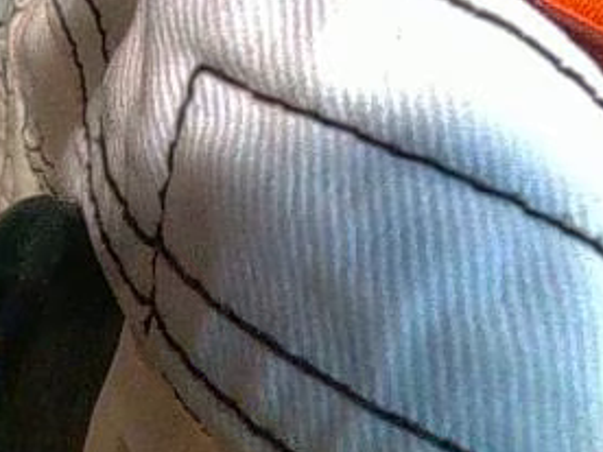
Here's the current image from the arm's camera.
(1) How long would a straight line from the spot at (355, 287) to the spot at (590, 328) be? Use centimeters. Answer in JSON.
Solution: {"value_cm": 1.5}
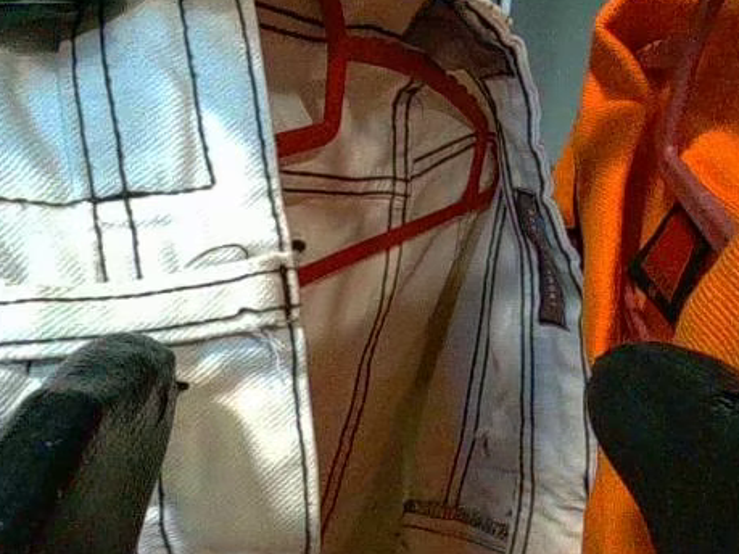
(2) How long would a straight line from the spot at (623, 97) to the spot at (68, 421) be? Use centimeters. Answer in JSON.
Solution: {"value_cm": 17.9}
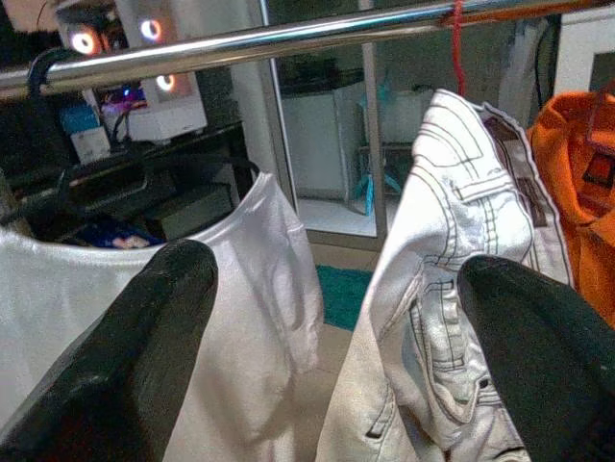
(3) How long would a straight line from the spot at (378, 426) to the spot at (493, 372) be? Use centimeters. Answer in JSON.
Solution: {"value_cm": 12.3}
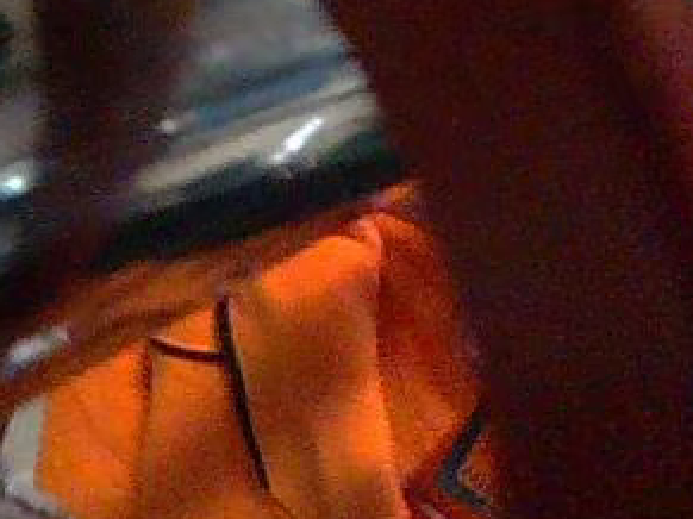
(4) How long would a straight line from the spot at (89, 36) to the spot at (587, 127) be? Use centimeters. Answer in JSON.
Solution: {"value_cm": 3.2}
